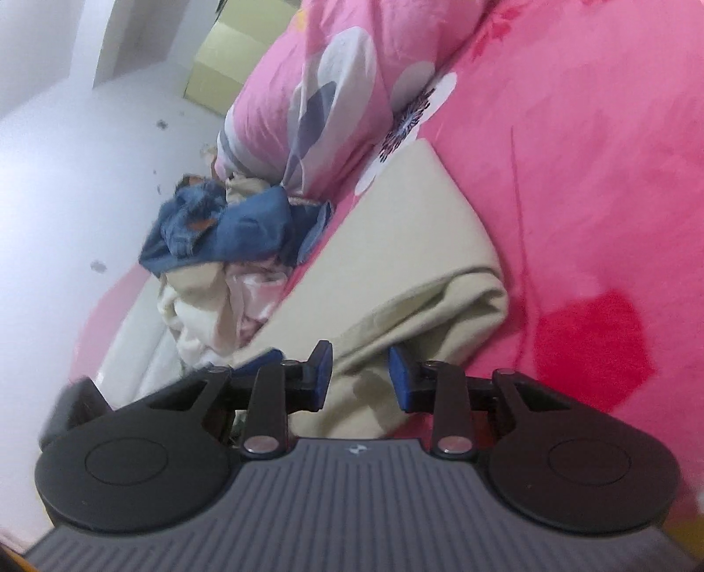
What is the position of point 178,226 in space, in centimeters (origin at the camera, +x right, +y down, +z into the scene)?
(-34.5, -9.3, 57.3)

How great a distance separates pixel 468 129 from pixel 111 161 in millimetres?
2155

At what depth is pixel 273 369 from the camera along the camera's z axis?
0.298ft

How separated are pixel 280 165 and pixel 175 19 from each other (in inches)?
112.00

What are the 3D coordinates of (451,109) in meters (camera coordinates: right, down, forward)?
(0.111, -0.193, 0.340)

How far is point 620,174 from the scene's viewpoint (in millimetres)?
106

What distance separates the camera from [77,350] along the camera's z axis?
986 mm

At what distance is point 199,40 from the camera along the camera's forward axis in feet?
7.078

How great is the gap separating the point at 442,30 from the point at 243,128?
16.24 inches

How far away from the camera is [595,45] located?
147mm

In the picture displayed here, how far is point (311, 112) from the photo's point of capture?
49.5 cm

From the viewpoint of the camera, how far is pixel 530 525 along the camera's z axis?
0.035 m

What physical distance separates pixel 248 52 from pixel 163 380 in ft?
7.353

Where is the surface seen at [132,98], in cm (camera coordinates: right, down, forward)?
(-175.3, -138.4, 187.0)

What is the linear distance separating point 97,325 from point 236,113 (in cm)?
115.6

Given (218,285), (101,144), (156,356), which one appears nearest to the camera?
(218,285)

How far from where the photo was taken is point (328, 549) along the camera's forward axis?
34 millimetres

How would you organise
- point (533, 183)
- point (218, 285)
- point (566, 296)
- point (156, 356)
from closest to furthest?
point (566, 296)
point (533, 183)
point (218, 285)
point (156, 356)

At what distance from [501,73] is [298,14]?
46.7cm

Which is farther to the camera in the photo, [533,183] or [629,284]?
[533,183]

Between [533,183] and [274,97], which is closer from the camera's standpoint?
[533,183]

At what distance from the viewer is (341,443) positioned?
0.060m
